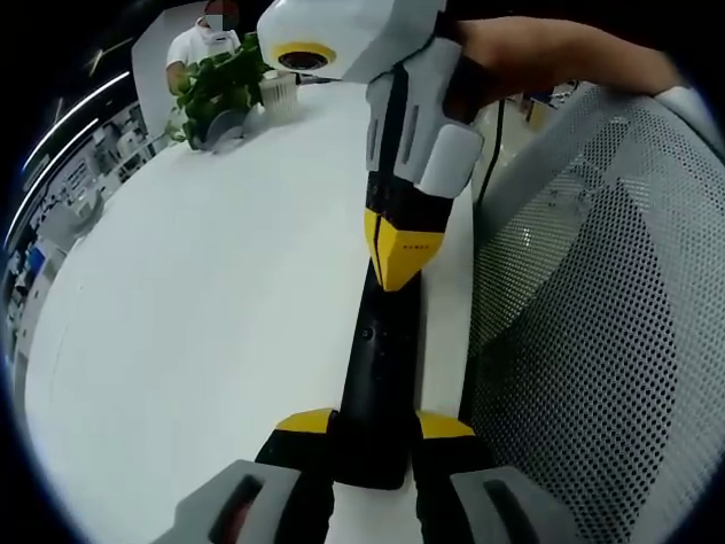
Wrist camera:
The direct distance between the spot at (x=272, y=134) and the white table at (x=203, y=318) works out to 42 centimetres.
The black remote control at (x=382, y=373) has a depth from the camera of 12 centimetres.
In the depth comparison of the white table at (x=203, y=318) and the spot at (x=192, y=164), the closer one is the white table at (x=203, y=318).
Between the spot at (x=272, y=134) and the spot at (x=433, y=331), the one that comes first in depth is the spot at (x=433, y=331).
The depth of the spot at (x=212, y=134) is 38 centimetres.
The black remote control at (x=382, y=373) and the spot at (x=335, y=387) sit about 3 centimetres from each other.
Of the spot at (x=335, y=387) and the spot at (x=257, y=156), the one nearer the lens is the spot at (x=335, y=387).
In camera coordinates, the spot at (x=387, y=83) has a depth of 10 centimetres.
